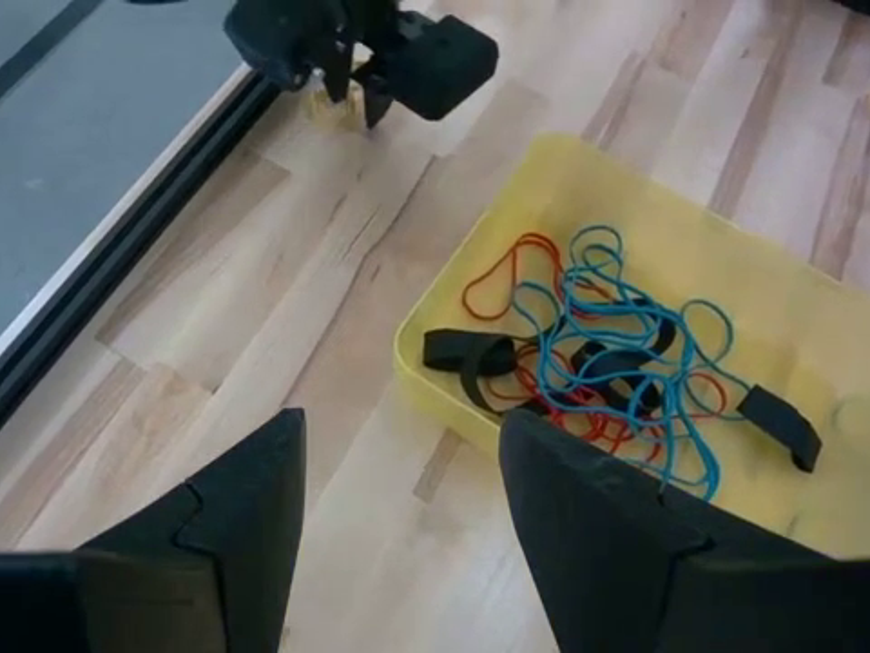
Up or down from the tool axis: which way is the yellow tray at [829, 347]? down
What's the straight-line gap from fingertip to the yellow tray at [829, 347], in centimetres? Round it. 40 centimetres
